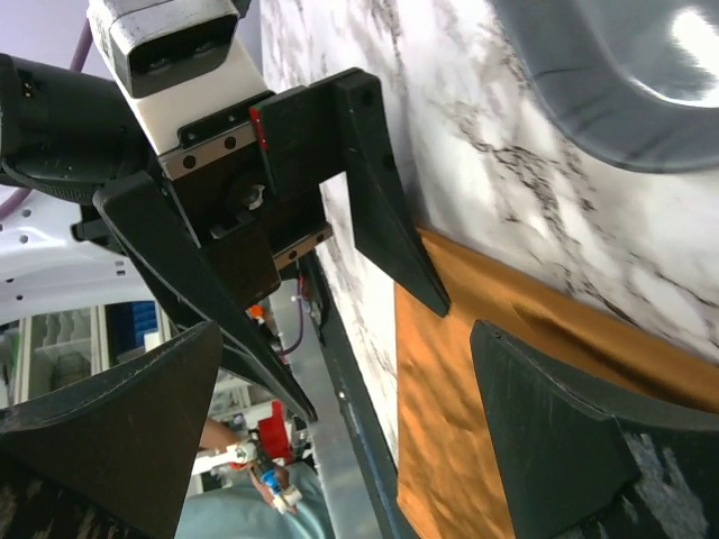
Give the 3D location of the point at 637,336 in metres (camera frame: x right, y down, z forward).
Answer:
(0.076, 0.018, 0.121)

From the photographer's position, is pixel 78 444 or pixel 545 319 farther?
pixel 545 319

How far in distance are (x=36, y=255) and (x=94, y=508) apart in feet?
0.971

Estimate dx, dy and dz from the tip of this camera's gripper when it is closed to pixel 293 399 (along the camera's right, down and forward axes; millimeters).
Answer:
(-23, 34, 37)

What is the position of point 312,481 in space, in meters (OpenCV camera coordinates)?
(-0.131, 0.550, 1.153)

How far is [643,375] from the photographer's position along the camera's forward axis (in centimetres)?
11.9

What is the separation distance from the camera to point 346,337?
0.461 metres

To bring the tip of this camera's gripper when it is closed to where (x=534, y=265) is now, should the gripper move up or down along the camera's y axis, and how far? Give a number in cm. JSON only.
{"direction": "up", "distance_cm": 2.2}

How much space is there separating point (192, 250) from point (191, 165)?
0.133 ft

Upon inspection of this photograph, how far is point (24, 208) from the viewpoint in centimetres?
30.1

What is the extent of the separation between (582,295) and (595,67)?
0.068m

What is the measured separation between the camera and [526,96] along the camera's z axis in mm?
147

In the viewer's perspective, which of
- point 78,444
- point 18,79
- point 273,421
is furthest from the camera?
point 273,421

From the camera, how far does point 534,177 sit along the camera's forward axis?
0.152m

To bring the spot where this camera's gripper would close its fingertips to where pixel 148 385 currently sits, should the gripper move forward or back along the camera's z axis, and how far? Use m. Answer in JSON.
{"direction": "back", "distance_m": 0.050}

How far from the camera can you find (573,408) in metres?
0.077

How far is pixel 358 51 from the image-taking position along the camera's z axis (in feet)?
0.888

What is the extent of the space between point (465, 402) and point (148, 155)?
0.215 m

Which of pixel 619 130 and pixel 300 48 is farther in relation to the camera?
pixel 300 48

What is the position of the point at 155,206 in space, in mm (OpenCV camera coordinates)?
(-79, -25, 167)

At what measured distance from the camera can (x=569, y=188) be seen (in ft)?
0.453

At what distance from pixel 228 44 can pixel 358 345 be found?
0.965 feet

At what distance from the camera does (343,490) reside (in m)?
0.652

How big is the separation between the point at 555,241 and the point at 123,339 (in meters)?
2.594

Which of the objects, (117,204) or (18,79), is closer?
(117,204)

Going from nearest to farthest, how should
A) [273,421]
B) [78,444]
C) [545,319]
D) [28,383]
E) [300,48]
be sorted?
[78,444]
[545,319]
[300,48]
[273,421]
[28,383]

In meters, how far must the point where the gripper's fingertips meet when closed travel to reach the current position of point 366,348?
0.247
